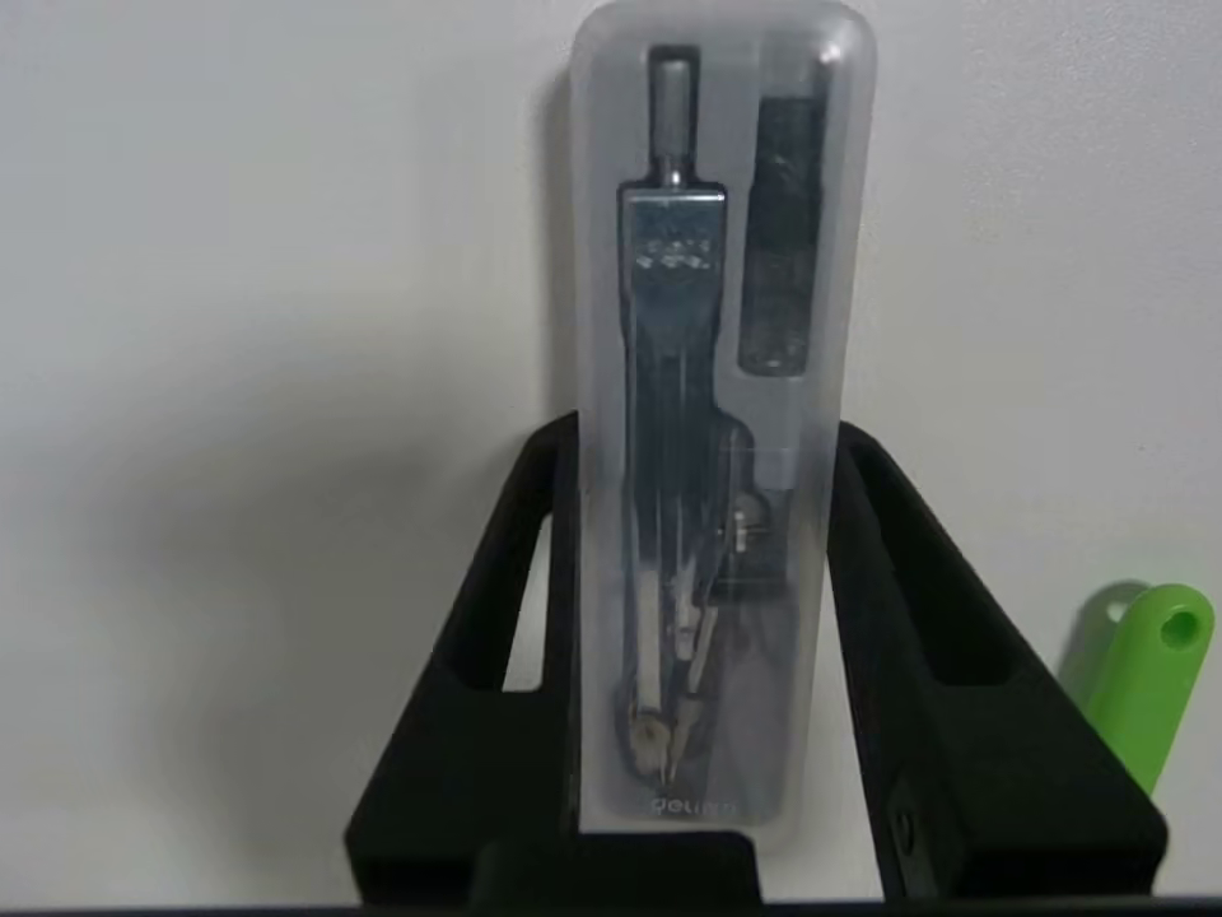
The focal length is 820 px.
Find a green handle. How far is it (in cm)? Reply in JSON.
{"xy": [1165, 632], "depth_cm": 12.8}
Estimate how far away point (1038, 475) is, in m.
0.132
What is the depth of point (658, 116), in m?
0.093
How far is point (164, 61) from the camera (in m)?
0.108
